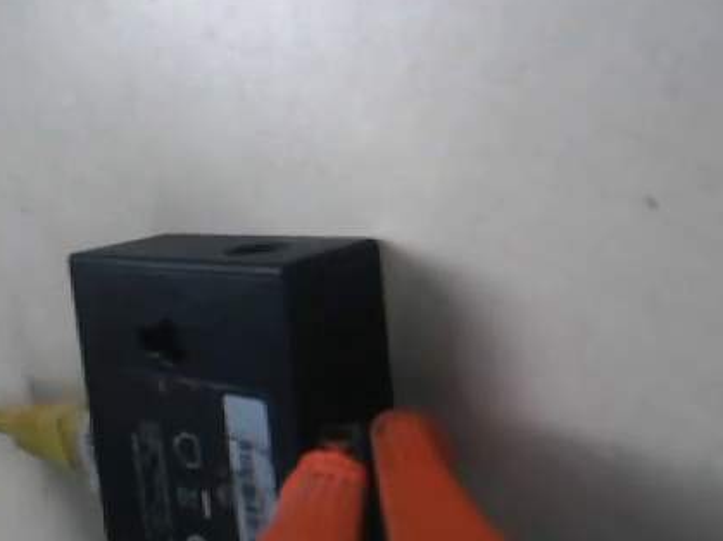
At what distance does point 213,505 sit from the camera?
12.6 centimetres

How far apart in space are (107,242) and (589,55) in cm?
10.9

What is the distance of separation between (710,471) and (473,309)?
3.8 centimetres

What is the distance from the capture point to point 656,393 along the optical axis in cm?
11.2

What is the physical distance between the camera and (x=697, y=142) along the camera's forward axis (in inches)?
4.02

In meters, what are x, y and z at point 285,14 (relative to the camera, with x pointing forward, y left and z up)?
(0.136, 0.012, 0.041)

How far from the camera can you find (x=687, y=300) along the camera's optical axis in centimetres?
10.7

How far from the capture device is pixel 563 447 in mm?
122

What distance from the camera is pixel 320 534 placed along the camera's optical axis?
3.40 inches

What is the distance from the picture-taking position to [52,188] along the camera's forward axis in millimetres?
186

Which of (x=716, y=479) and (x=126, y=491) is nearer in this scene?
(x=716, y=479)

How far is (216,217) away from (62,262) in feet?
0.173

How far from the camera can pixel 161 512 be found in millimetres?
135

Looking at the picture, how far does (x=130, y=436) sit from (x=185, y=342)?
2.4 cm

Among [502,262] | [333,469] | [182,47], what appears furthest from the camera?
[182,47]

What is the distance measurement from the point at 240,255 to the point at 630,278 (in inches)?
2.08

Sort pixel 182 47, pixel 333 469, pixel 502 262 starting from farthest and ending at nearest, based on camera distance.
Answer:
pixel 182 47 > pixel 502 262 > pixel 333 469

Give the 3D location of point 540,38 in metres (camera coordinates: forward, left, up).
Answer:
(0.111, -0.024, 0.030)

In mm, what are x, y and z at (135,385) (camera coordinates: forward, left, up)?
(131, 35, -18)

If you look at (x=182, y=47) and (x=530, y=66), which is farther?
(x=182, y=47)

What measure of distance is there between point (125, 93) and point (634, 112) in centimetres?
10.0

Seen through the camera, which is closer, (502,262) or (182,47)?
(502,262)

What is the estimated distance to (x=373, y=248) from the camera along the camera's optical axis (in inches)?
5.09
